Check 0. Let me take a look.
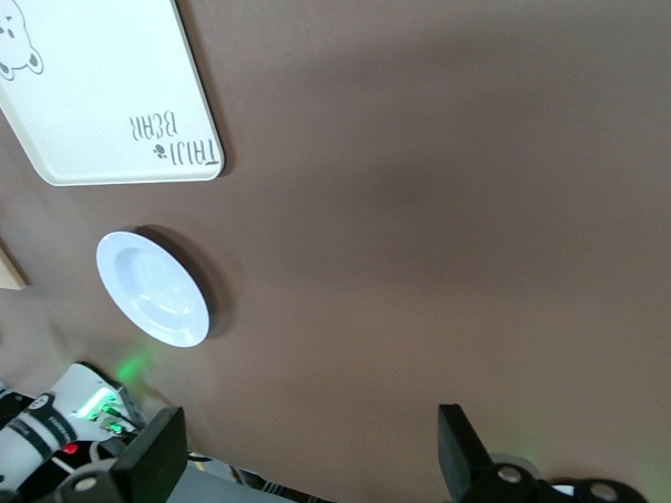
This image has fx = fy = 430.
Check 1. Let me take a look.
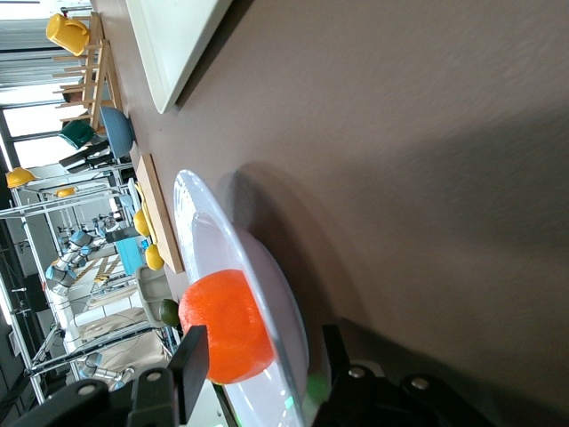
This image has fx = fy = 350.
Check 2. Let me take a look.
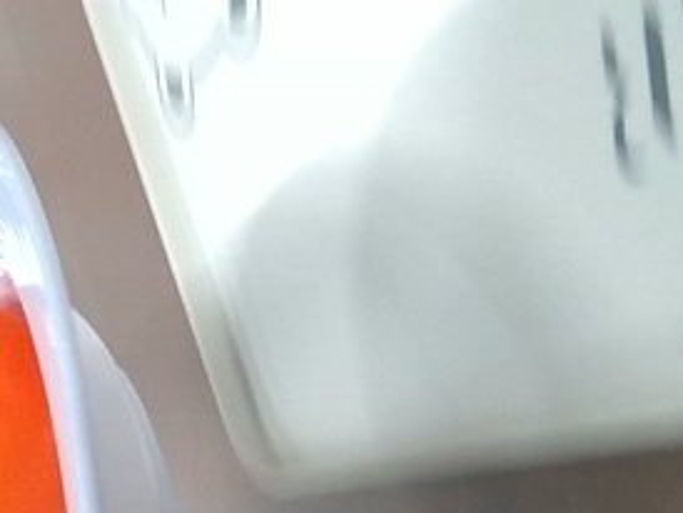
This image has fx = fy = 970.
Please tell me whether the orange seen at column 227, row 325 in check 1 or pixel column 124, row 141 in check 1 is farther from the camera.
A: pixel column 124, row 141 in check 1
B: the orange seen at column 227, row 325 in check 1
A: pixel column 124, row 141 in check 1

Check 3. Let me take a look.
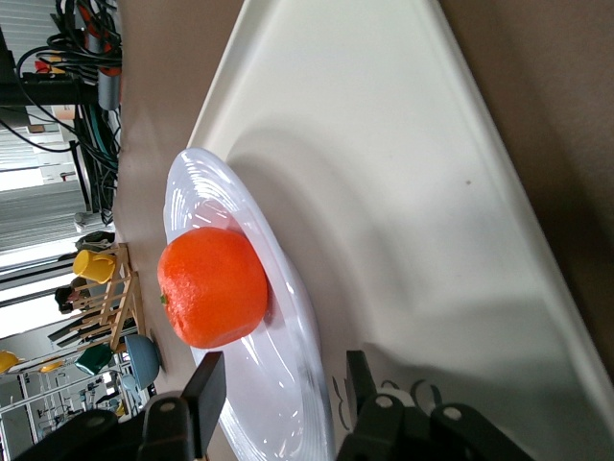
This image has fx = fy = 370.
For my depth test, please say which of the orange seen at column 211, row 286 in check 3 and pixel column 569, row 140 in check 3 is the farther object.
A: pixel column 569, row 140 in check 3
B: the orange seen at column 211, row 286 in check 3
B: the orange seen at column 211, row 286 in check 3

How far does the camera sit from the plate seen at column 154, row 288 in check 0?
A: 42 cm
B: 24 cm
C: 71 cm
C: 71 cm

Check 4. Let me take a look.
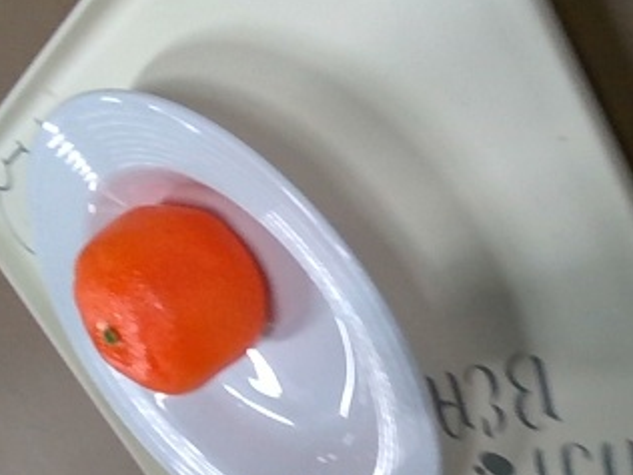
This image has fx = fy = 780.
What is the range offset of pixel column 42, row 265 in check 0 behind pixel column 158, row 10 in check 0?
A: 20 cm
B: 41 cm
B: 41 cm

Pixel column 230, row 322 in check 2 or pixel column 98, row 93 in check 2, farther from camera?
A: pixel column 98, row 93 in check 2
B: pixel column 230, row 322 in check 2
A: pixel column 98, row 93 in check 2

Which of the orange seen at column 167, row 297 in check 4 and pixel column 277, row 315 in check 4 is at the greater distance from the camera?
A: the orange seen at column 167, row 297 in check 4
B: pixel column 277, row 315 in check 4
B: pixel column 277, row 315 in check 4

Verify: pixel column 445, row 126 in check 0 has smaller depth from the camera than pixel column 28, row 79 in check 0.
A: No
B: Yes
B: Yes

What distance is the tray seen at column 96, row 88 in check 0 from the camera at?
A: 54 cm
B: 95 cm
A: 54 cm

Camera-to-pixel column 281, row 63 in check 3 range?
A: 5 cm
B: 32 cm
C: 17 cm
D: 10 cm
C: 17 cm

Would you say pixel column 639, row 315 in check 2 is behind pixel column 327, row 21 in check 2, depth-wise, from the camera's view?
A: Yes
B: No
B: No

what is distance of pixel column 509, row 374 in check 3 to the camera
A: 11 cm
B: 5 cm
A: 11 cm

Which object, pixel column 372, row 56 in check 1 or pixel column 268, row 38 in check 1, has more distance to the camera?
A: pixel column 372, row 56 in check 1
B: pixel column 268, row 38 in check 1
B: pixel column 268, row 38 in check 1

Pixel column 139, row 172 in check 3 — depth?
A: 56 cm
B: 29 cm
A: 56 cm

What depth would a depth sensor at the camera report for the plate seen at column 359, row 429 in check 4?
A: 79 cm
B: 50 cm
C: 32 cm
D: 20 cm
C: 32 cm

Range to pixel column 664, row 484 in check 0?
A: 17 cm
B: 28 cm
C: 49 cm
C: 49 cm

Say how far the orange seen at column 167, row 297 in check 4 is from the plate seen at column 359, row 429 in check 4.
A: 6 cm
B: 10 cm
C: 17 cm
B: 10 cm

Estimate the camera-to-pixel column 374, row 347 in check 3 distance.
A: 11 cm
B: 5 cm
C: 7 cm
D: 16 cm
D: 16 cm

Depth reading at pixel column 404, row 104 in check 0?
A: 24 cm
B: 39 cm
B: 39 cm

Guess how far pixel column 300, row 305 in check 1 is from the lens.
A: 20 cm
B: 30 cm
A: 20 cm

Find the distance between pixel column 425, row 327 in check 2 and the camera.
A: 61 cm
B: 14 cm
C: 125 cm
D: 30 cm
D: 30 cm

